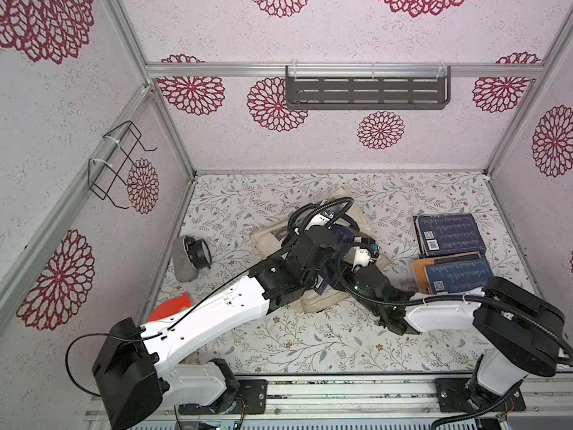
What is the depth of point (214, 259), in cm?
100.2
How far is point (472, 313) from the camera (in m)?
0.499
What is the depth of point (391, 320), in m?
0.663
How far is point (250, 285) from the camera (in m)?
0.524
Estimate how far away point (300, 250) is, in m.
0.558
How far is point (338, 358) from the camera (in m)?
0.814
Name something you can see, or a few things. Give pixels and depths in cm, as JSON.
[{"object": "blue book held upright", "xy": [435, 235], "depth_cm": 99.2}]
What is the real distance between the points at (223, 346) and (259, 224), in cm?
39.4
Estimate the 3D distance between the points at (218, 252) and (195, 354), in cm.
30.2
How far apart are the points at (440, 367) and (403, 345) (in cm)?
10.3
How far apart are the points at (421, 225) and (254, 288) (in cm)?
65.1
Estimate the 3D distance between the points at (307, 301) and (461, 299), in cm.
45.7
